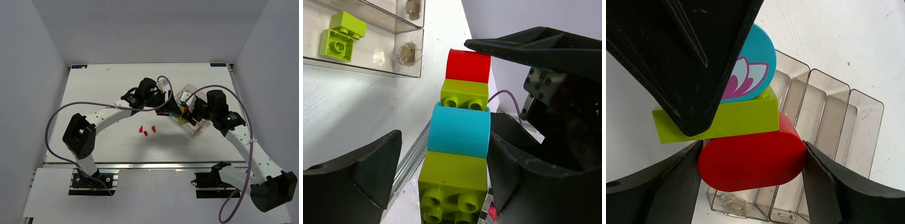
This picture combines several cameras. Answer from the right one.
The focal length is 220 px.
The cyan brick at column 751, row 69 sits 4.0 inches from the camera.
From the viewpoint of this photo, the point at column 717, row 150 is 4.7 inches away.
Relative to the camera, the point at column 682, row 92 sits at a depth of 3.5 inches.
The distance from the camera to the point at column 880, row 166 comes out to 16.9 inches.
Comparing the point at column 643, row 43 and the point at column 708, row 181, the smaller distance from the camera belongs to the point at column 643, row 43.
